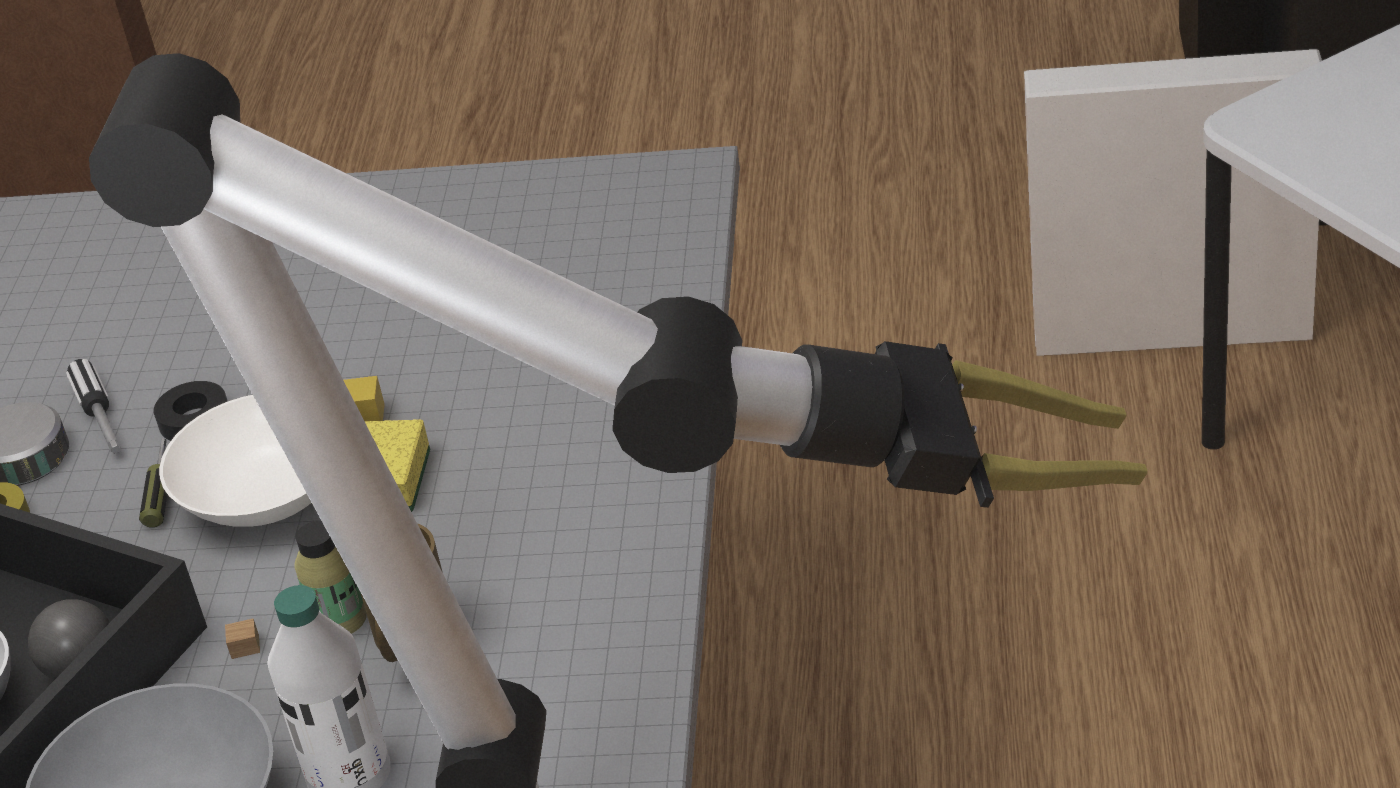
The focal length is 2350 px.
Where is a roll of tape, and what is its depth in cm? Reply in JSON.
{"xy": [184, 403], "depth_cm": 217.0}
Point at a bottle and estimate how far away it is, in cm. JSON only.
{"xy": [328, 577], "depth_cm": 187.3}
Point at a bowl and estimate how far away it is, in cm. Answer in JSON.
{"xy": [232, 468], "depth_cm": 209.2}
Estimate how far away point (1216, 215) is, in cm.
266.5
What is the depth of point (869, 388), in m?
1.321
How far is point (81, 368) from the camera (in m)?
2.206
